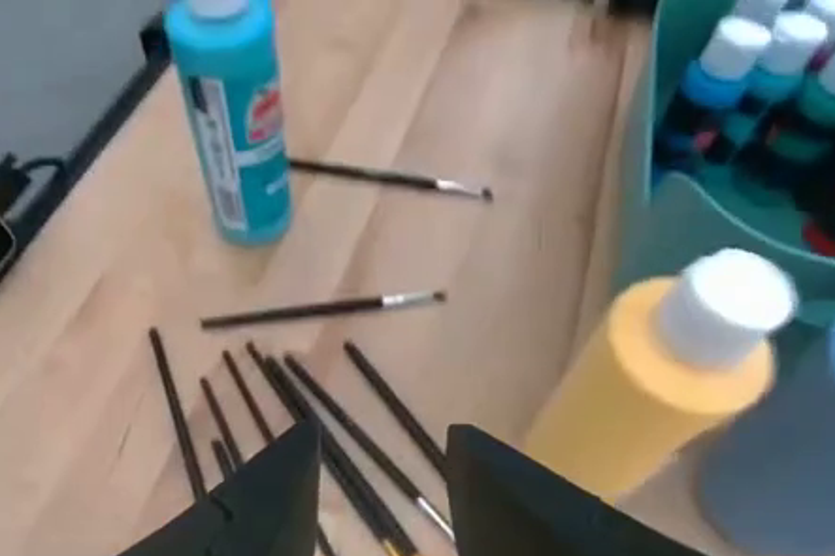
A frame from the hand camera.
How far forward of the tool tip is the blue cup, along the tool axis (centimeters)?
Around 8.6 cm forward.
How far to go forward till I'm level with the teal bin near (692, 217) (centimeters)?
Approximately 15.7 cm.
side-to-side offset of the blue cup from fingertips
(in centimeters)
For the blue cup: 15.9 cm to the right.
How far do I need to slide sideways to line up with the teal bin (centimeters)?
13.5 cm to the right, approximately.
